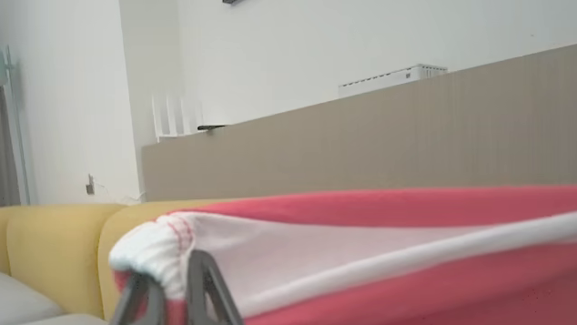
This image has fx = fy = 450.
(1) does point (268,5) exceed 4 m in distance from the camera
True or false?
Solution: False.
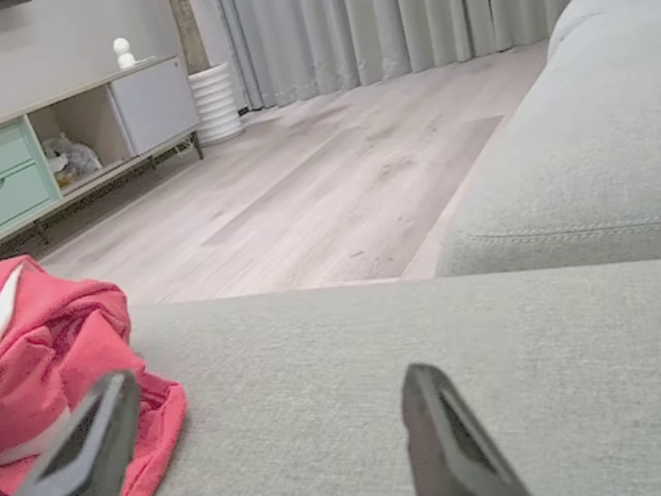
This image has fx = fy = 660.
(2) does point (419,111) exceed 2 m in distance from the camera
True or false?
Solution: True.
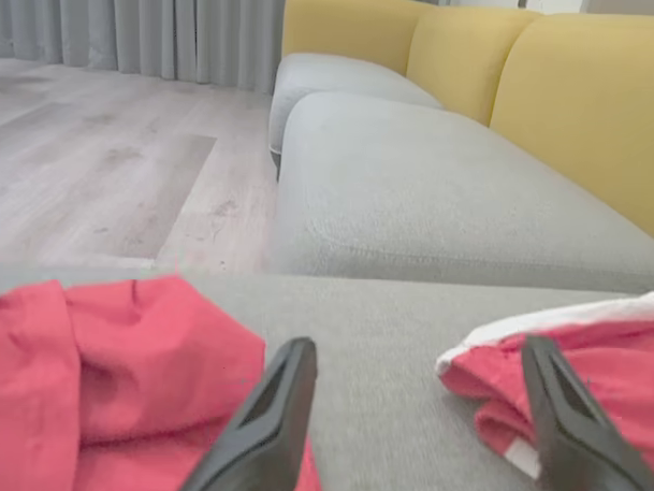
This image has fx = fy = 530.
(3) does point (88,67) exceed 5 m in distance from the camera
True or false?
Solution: False.
